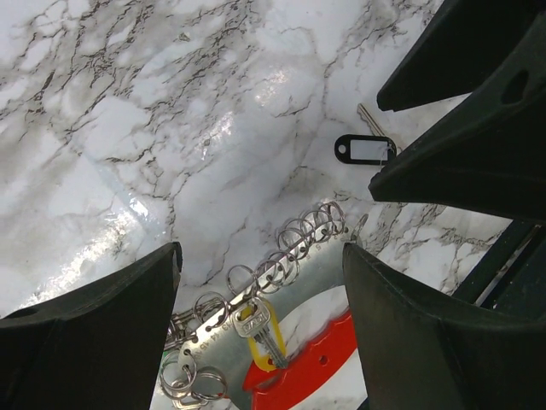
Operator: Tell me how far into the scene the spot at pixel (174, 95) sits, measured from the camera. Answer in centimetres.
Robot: 21.6
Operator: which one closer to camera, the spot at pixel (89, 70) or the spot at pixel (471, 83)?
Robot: spot at pixel (471, 83)
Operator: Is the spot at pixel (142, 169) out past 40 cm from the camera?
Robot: No.
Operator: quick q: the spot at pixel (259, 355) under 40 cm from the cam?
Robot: Yes.
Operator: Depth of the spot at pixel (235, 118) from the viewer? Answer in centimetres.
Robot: 22.5
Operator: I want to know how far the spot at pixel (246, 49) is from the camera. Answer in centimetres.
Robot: 22.8
